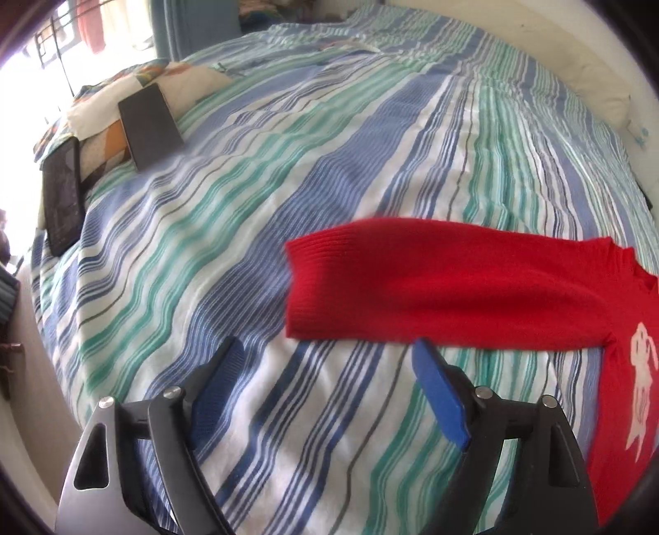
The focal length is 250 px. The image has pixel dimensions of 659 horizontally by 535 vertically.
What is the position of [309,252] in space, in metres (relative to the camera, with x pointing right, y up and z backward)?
(-0.009, 0.012, -0.149)

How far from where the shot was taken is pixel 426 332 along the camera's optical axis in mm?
139

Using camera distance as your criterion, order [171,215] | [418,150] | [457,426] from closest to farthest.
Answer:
[457,426] → [171,215] → [418,150]

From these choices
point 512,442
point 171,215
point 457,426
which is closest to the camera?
point 457,426

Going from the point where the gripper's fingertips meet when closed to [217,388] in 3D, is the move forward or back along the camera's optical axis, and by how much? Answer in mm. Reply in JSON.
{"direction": "back", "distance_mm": 50}

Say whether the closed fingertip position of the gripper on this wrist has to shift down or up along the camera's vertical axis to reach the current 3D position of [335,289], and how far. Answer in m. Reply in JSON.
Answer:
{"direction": "up", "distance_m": 0.025}

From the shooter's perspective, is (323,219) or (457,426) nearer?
(457,426)

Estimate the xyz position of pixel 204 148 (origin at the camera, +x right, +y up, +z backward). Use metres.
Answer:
(-0.126, 0.129, -0.222)

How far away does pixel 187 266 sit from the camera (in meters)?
0.148

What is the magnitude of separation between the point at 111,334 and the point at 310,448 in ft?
0.481

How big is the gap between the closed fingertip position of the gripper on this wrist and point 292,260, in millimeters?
52

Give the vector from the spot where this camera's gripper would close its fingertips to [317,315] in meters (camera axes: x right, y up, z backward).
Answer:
(-0.004, 0.012, -0.005)

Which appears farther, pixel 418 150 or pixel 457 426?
pixel 418 150

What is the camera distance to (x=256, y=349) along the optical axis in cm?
12.7

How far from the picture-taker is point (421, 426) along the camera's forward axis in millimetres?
112

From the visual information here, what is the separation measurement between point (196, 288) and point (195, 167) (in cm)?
12.6

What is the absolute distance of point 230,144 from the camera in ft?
0.717

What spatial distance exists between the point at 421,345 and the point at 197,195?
0.624 ft

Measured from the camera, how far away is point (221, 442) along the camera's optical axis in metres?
0.099

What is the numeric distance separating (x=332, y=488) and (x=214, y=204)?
19.7cm

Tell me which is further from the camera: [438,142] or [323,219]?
[438,142]

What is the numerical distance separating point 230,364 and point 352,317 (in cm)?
7.1

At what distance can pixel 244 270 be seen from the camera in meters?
0.151

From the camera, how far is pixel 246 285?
0.480ft

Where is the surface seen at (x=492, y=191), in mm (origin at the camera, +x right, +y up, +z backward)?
(161, 77, -199)

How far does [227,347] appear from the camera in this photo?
0.100m
